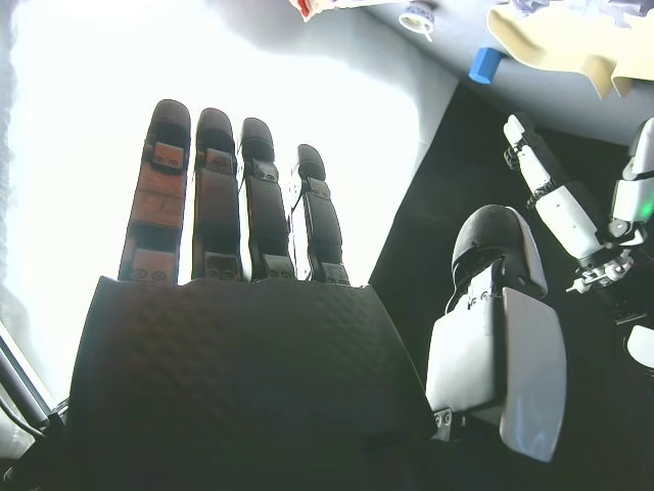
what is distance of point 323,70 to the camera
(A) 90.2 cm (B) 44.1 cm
(B) 44.1 cm
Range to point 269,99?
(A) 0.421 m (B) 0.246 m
(A) 0.421 m
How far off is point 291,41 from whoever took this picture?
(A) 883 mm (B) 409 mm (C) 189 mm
(B) 409 mm
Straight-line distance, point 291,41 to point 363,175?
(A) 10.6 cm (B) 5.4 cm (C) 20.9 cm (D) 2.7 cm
(C) 20.9 cm
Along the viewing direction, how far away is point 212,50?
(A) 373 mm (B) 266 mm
(A) 373 mm
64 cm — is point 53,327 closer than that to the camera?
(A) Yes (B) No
(A) Yes
